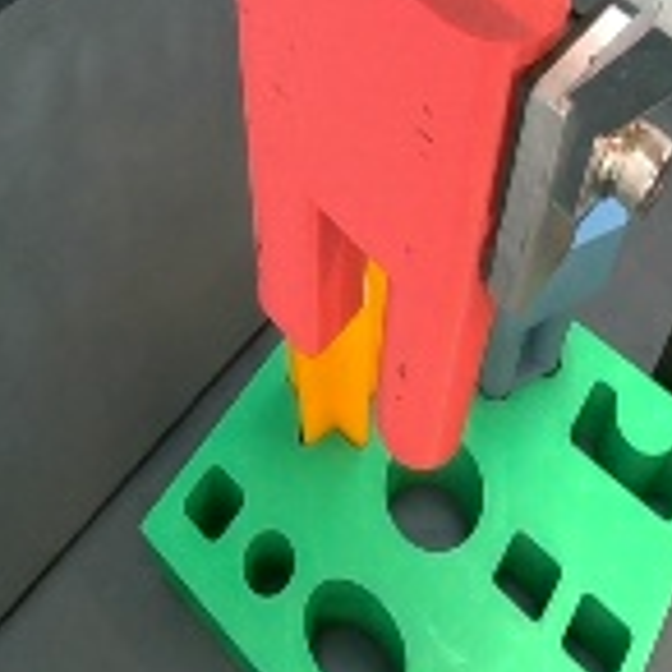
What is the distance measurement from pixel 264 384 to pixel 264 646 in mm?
112

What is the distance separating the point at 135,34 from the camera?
0.43m

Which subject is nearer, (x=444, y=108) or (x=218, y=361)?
(x=444, y=108)

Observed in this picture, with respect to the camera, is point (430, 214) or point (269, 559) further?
point (269, 559)

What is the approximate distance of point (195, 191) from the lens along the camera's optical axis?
45.8 cm

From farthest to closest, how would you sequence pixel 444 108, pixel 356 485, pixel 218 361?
pixel 218 361, pixel 356 485, pixel 444 108

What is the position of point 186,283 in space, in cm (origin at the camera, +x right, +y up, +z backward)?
(-9.4, 2.6, -45.8)

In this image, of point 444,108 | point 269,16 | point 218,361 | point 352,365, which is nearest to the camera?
point 444,108

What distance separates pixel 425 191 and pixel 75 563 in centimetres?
36.2

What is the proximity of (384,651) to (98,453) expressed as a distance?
18.7 cm

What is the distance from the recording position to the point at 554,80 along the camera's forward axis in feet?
0.35

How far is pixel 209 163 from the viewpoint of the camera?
46.1 centimetres

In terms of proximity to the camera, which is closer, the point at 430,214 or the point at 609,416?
the point at 430,214

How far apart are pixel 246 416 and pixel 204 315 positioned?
0.08 m

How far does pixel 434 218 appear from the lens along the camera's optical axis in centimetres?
13.5

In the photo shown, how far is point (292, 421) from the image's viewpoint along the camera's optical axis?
40.9cm

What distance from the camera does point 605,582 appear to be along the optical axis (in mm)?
365

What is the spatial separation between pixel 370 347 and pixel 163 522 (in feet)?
0.43

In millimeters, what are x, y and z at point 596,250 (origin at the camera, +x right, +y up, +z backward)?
(123, 30, -337)

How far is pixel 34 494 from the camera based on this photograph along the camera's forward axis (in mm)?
416

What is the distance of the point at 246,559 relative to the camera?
38.1cm

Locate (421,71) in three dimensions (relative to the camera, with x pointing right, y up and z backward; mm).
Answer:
(14, 33, -118)

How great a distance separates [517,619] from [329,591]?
0.312ft
